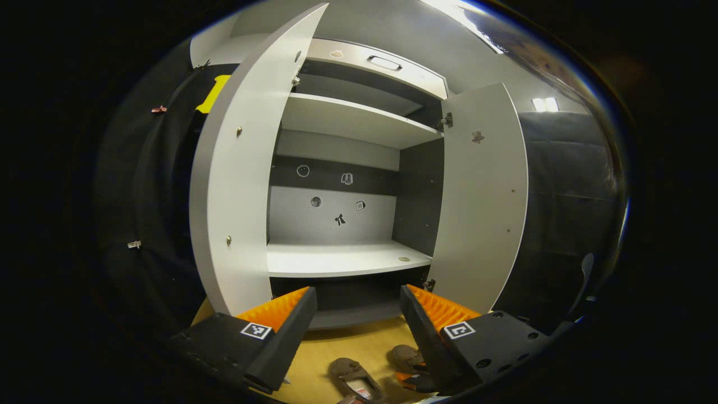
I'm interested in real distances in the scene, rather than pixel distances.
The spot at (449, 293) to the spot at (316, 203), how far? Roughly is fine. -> approx. 57 cm
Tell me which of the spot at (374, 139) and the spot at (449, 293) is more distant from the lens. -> the spot at (374, 139)
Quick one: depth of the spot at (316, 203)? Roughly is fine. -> approx. 64 cm
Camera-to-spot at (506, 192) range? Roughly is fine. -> approx. 31 cm
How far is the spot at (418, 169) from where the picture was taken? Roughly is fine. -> approx. 63 cm
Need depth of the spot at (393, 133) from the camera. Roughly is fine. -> approx. 56 cm
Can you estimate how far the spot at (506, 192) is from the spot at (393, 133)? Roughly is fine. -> approx. 42 cm
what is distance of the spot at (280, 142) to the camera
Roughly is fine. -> approx. 57 cm
